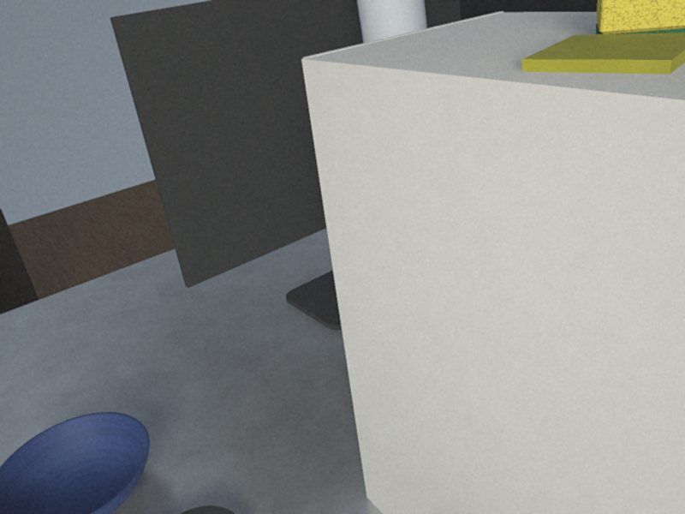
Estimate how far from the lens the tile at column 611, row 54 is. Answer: 0.303m
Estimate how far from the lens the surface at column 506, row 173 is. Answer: 0.331m
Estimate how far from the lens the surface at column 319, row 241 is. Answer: 1.312m
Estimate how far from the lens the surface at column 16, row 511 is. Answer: 0.698m
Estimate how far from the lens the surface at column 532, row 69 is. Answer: 0.320m
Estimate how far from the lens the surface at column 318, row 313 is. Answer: 1.030m
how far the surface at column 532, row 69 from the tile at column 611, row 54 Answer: 0.039m
